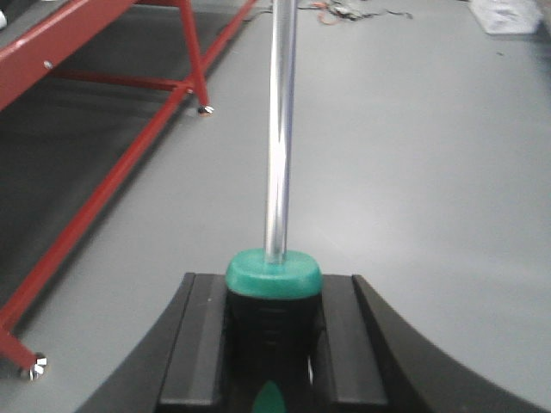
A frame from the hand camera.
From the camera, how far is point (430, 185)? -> 167.3 cm from the camera.
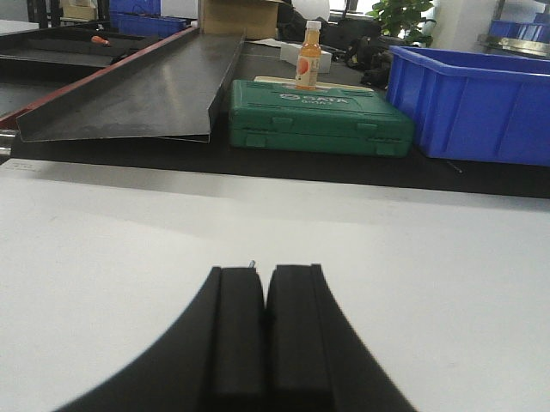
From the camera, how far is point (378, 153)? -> 78.9 cm from the camera.
